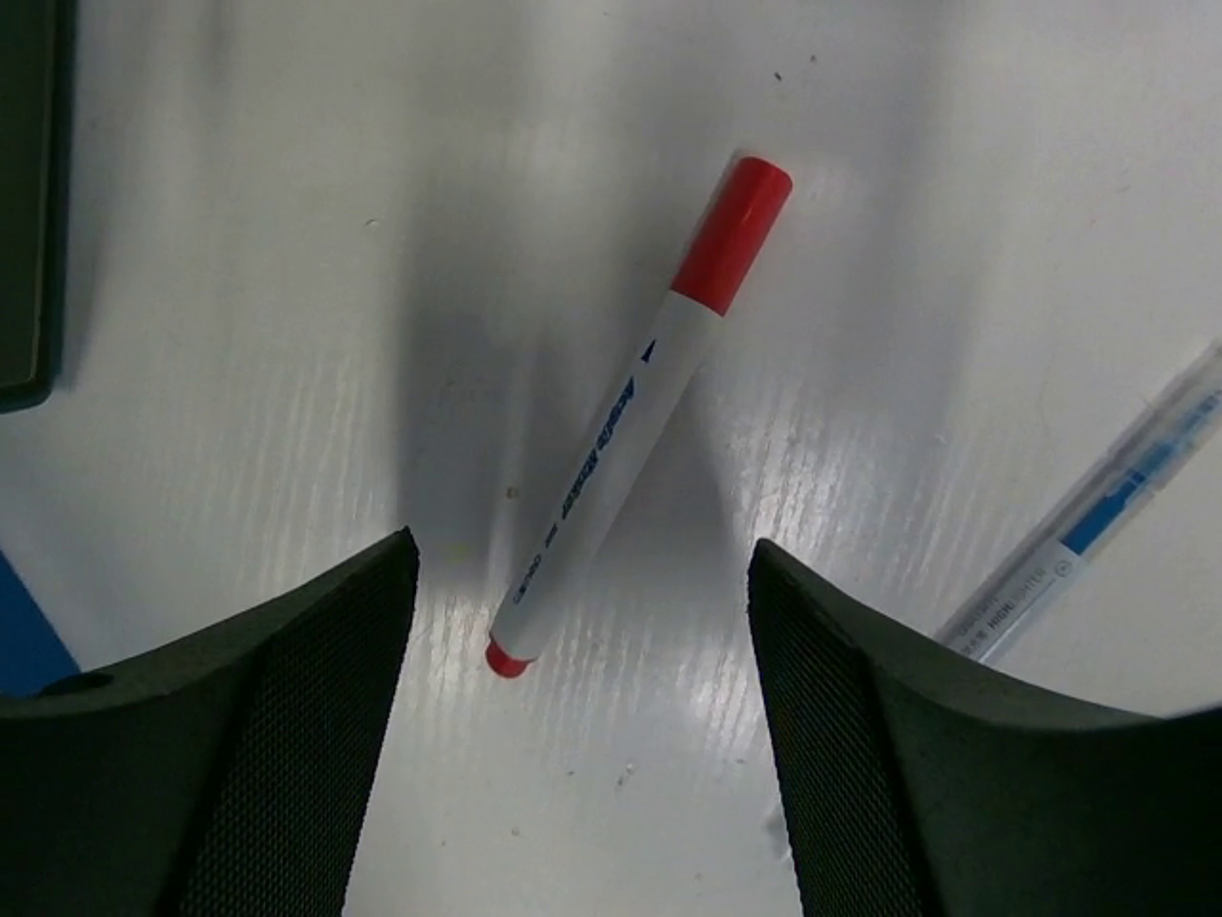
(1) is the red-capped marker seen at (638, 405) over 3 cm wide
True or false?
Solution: false
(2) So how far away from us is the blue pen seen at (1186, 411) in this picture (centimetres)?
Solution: roughly 17 cm
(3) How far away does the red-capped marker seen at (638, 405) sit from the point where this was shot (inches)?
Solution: roughly 6 in
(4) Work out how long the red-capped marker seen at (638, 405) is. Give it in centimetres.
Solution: roughly 12 cm
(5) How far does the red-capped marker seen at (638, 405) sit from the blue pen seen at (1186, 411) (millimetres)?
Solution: roughly 123 mm
